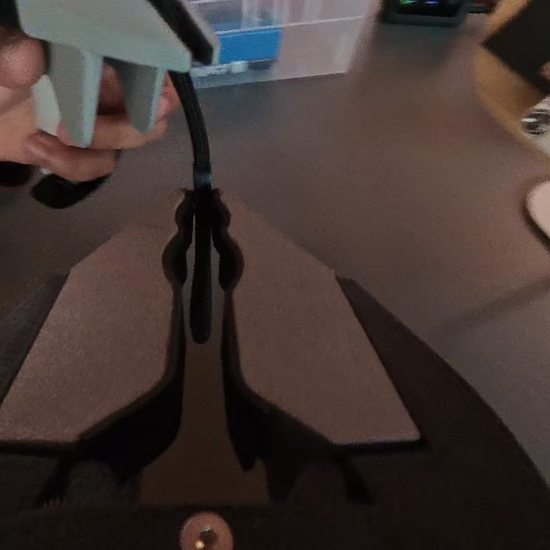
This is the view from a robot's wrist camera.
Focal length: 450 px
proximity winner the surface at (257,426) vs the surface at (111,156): surface at (257,426)
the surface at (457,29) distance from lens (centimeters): 43.2
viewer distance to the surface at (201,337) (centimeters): 14.5
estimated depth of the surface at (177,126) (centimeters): 34.0
